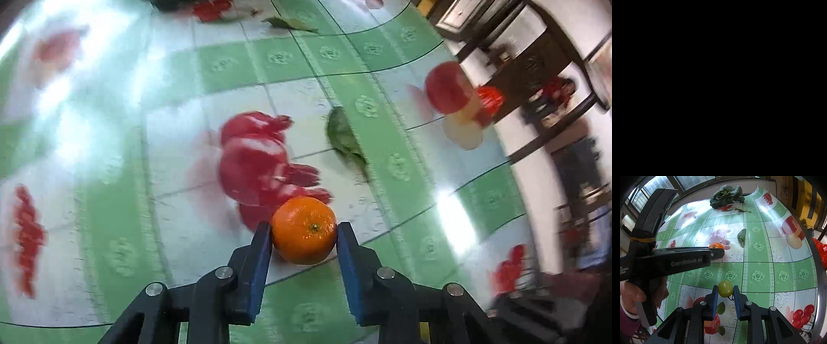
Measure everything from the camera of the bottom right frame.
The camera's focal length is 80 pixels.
true width of the small green fruit located at (726, 288): 2.2 cm
the small green fruit located at (726, 288) camera depth: 11.0 cm
depth to the table located at (760, 274): 13.7 cm
